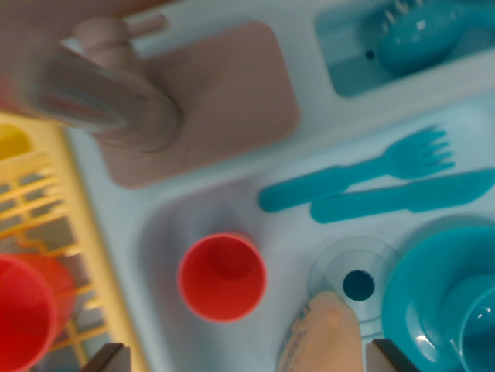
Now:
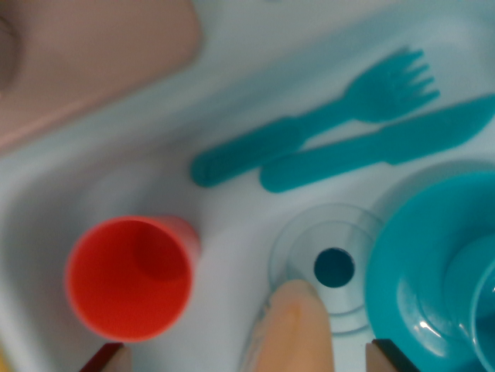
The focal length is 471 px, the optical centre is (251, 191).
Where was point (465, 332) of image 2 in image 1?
[455, 346]
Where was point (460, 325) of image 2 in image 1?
[451, 340]
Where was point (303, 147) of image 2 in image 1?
[346, 191]
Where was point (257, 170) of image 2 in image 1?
[309, 204]
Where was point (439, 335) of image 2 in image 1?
[433, 346]
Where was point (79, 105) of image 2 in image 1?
[214, 160]
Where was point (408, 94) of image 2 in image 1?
[431, 161]
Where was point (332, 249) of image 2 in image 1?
[358, 271]
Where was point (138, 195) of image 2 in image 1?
[216, 213]
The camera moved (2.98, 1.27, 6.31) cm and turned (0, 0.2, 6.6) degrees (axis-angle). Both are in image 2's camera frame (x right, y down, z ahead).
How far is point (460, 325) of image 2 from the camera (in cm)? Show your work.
In image 1: (451, 340)
Lens distortion: small
Corrected for the turn = (451, 340) rotated by (0, -0.2, -6.6) degrees = (465, 316)
Shift in y = 316 - 325 = -9 px, too small to triangulate
Depth ≈ 17.7 cm
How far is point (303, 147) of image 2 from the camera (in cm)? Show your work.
In image 1: (346, 191)
Lens distortion: small
Corrected for the turn = (346, 191) rotated by (0, -0.2, -6.6) degrees = (344, 180)
Shift in x = 344 - 303 = 41 px
Pixels from centre = 344 - 251 = 93 px
Depth = (focal length · move right - pixels from centre · move ahead) / shift = (471 · 2.98 - 93 · 6.31) / 41 = (1403.58 - 586.83) / 41 = 816.75 / 41 = 19.9 cm
